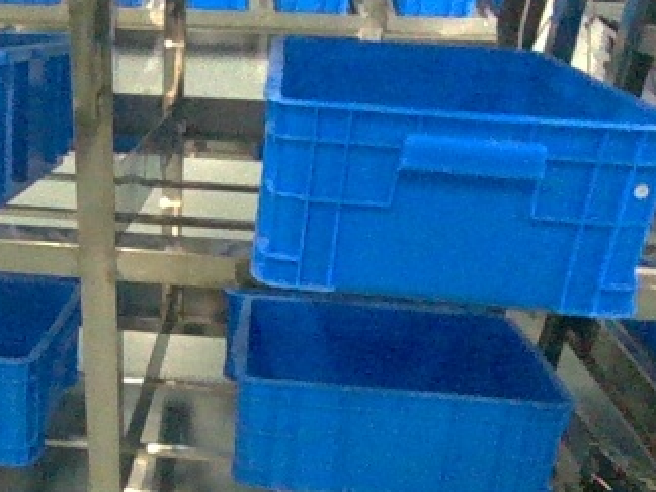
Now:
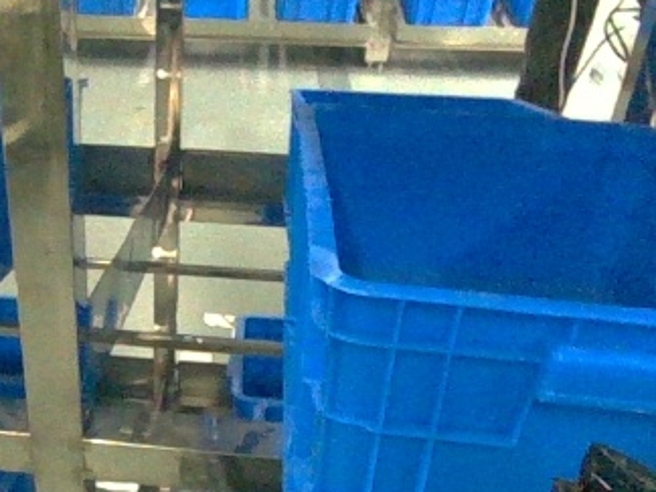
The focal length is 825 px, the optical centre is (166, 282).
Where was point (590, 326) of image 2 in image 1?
[428, 121]
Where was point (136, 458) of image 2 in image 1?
[154, 262]
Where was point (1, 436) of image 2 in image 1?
[57, 248]
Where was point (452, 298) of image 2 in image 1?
[347, 105]
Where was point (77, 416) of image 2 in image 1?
[113, 231]
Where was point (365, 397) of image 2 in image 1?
[298, 176]
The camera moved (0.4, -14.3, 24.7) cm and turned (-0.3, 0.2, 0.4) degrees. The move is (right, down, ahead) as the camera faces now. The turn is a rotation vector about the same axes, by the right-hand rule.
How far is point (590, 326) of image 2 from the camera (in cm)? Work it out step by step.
Match in image 1: (428, 121)
Lens distortion: small
With the camera's turn undone = (428, 121) rotated by (0.3, -0.2, -0.4) degrees = (424, 115)
Disparity in y = 115 - 326 = -211 px
Pixels from centre = 115 - 282 = -167 px
Depth = (focal length * move down - pixels from centre * move ahead) / disparity = (825 * (-14.3) - (-167) * 24.7) / (-211) = (-11797.5 - (-4124.9)) / (-211) = -7672.6 / (-211) = 36.4 cm
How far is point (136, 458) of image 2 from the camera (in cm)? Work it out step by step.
Match in image 1: (154, 262)
Lens distortion: small
With the camera's turn undone = (154, 262) rotated by (0.3, -0.2, -0.4) degrees = (151, 258)
Disparity in y = 258 - 458 = -200 px
Pixels from centre = 258 - 282 = -24 px
Depth = (focal length * move down - pixels from centre * move ahead) / disparity = (825 * (-14.3) - (-24) * 24.7) / (-200) = (-11797.5 - (-592.8)) / (-200) = -11204.7 / (-200) = 56.0 cm
